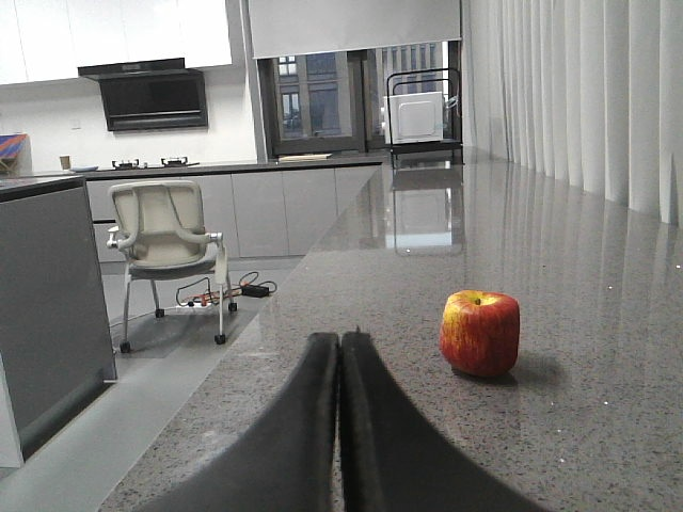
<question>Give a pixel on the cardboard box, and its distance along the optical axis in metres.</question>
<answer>I don't see any cardboard box in this image.</answer>
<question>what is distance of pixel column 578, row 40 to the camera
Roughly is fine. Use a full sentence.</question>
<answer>The distance between the lens and pixel column 578, row 40 is 1.5 metres.</answer>
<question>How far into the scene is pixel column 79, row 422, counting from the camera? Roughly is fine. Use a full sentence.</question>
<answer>The distance from the camera to pixel column 79, row 422 is 2.1 metres.</answer>
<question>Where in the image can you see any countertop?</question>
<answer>column 598, row 428</answer>
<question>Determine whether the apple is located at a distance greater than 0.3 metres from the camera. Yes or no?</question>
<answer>yes</answer>
